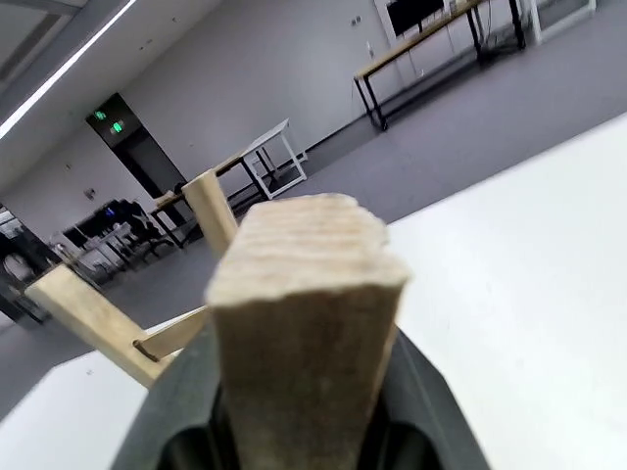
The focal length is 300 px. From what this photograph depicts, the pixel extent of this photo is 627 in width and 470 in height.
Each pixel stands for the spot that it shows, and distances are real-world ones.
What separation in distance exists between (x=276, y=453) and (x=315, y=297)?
0.129 feet

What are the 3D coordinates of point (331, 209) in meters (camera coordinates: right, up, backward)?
(0.006, 0.013, -0.082)

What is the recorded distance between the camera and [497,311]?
26.0 centimetres

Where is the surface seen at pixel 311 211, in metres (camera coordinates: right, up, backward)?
(0.000, 0.012, -0.081)

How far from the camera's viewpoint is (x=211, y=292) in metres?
0.051

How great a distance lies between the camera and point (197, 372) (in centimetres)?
6.4

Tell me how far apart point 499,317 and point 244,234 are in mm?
261

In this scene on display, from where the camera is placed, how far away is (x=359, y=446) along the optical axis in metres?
0.064

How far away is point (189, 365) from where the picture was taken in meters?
0.067

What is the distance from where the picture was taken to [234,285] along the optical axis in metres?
0.052

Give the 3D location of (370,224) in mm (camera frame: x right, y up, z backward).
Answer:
(14, 8, -72)

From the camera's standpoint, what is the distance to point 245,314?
4.8cm

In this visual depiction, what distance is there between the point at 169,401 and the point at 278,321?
0.104 feet

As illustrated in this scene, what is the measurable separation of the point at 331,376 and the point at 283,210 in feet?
0.157

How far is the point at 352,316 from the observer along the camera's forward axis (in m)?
0.050

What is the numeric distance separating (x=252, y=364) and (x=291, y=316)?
0.012m

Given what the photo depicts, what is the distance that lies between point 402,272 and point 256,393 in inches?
1.36

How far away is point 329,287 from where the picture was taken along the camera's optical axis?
0.156 ft
